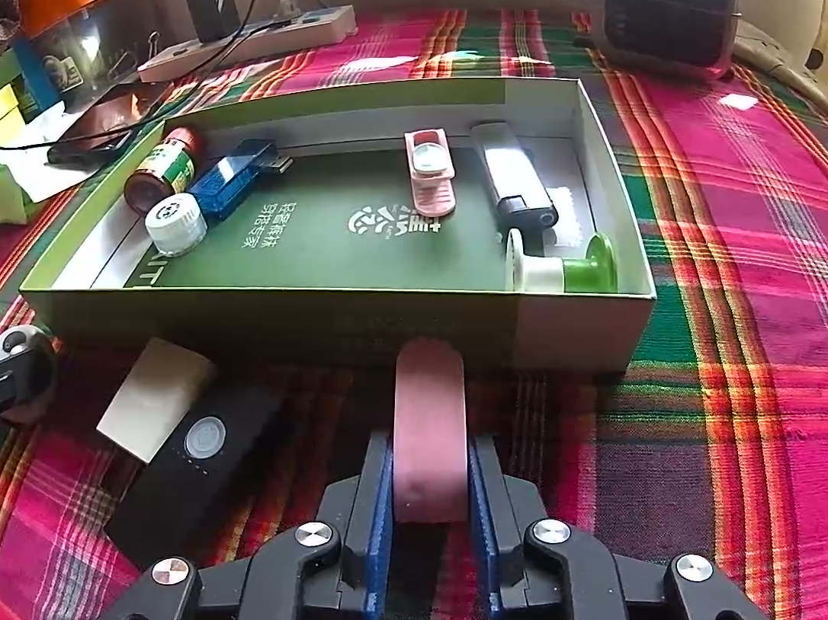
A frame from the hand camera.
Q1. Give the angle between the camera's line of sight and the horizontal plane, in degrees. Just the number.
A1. 49

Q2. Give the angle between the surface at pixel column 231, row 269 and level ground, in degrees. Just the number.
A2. 0

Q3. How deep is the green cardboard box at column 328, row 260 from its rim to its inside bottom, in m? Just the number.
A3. 0.034

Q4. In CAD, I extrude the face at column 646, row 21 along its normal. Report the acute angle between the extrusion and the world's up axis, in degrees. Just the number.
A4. 86

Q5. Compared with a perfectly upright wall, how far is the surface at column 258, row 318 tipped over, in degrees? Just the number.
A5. 1

